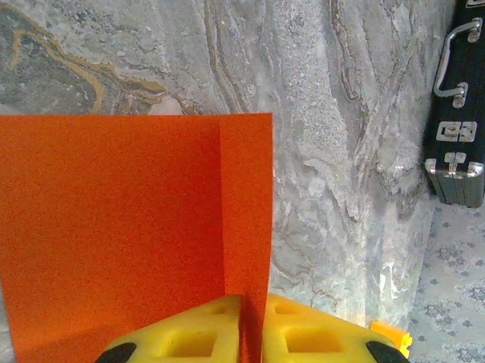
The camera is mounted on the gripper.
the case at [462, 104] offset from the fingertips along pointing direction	345 millimeters
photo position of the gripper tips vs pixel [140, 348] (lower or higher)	Higher
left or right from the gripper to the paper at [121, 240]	Left
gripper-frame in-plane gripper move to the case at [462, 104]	274 millimeters to the right / 2 millimeters up
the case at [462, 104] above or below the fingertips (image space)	Above
